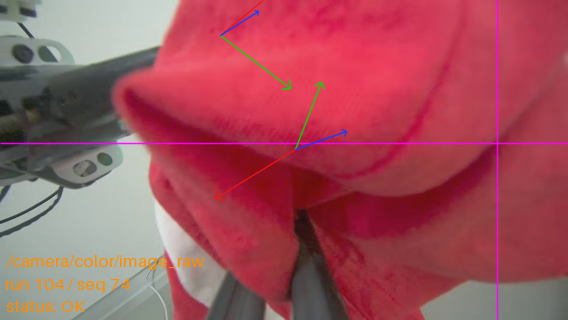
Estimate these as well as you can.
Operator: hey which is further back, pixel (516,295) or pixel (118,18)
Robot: pixel (118,18)
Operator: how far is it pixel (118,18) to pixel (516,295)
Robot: 1204mm
